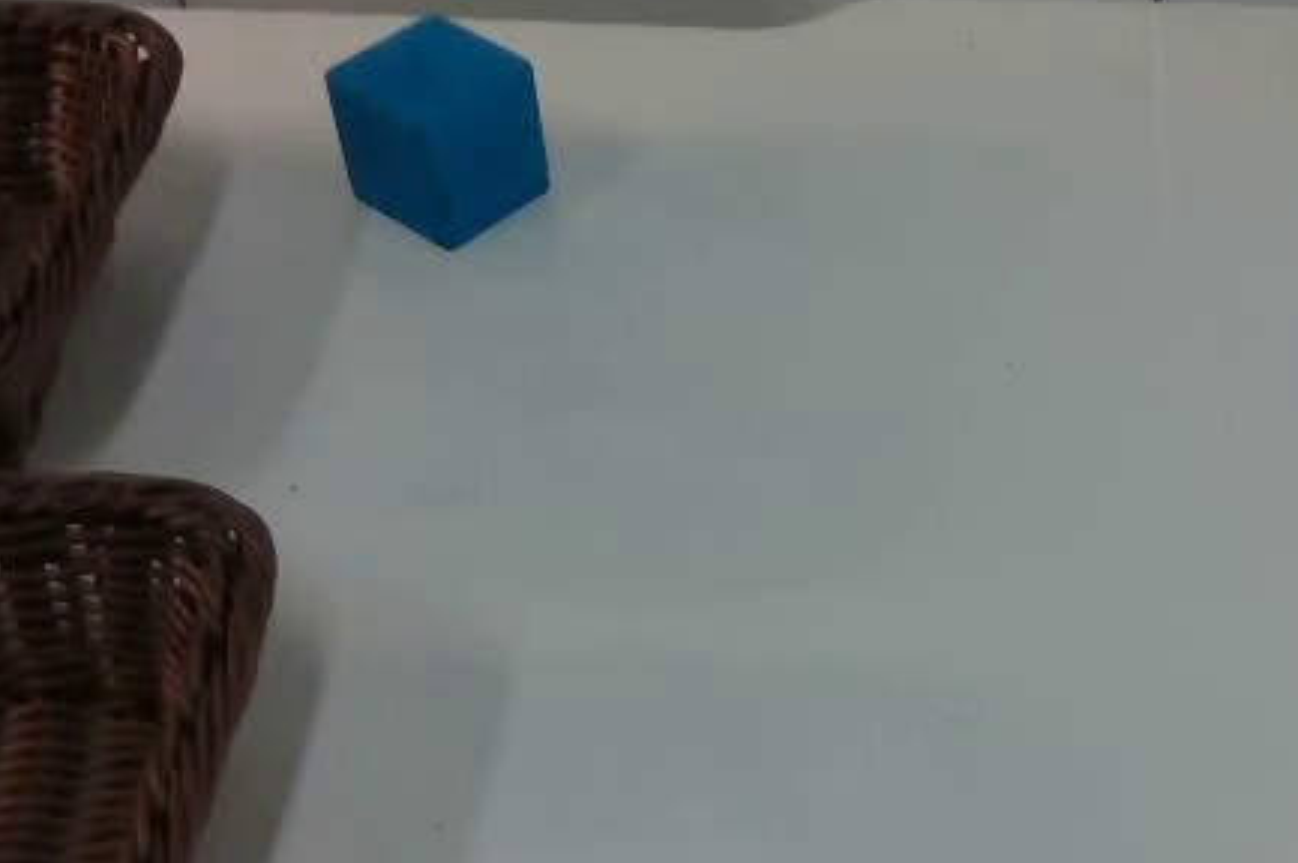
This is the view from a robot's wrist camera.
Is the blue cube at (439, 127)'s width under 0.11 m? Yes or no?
Yes.
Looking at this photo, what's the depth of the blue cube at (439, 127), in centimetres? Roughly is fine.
59 cm.
